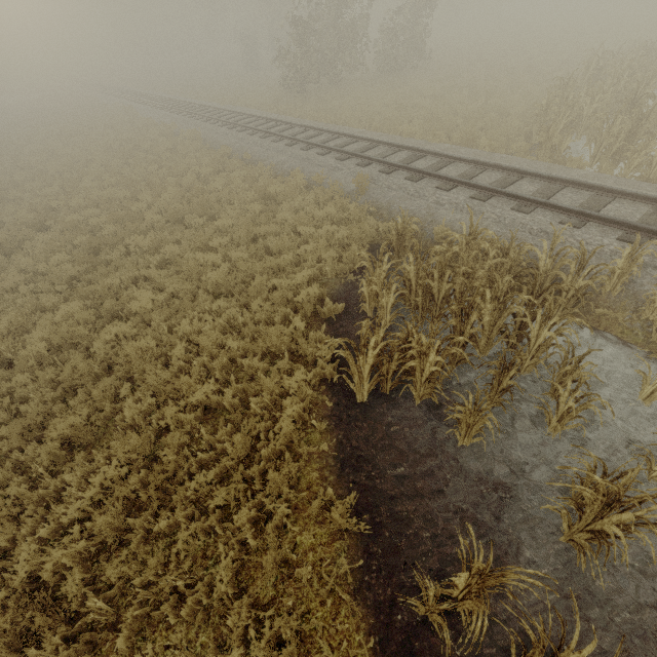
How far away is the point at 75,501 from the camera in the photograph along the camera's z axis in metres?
4.80

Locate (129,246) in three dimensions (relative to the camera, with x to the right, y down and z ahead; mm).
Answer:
(-6467, -2657, 10695)

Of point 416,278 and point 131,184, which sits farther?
point 131,184

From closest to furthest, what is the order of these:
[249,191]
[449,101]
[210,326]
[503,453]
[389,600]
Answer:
[389,600]
[503,453]
[210,326]
[249,191]
[449,101]

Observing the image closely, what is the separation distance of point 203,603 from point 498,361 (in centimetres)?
495

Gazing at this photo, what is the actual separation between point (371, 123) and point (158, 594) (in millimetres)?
19973

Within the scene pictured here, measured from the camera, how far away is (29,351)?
7387 mm

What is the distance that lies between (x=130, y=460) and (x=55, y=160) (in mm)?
23202

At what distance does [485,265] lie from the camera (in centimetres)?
689

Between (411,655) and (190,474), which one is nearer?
(411,655)

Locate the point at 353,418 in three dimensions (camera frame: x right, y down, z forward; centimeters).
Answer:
(44, 159, 580)

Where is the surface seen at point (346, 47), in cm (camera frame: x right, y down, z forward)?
(127, -1983, 2320)

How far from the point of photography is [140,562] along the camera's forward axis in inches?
182

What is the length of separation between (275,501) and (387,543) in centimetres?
161

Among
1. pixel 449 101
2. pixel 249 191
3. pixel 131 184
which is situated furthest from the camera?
pixel 449 101

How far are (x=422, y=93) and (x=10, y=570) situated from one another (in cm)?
2466

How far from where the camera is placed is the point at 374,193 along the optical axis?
35.8ft

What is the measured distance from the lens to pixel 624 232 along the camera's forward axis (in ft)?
24.1

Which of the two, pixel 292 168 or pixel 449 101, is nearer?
pixel 292 168

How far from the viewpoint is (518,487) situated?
4.75 m

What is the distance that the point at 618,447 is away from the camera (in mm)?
5000

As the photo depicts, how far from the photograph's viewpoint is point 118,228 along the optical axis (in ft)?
38.9

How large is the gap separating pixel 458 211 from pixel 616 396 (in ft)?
19.5
